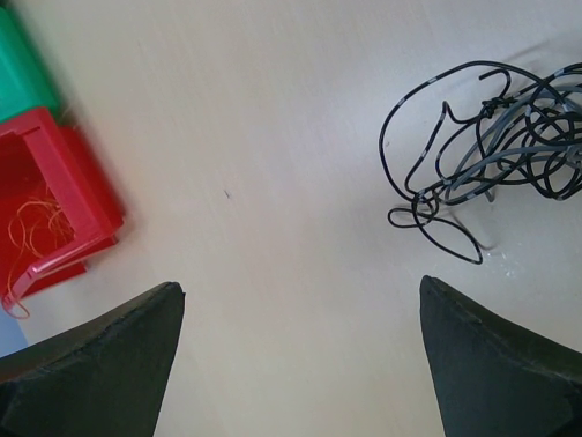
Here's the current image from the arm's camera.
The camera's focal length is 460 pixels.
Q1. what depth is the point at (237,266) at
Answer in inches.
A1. 13.0 inches.

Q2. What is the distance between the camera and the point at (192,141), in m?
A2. 0.315 meters.

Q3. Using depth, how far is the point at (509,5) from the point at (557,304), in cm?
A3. 12.4 centimeters.

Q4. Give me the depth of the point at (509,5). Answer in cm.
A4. 16.7 centimeters.

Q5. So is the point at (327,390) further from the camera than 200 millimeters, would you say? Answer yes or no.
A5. Yes.

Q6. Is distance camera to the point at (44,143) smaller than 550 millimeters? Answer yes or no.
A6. Yes.

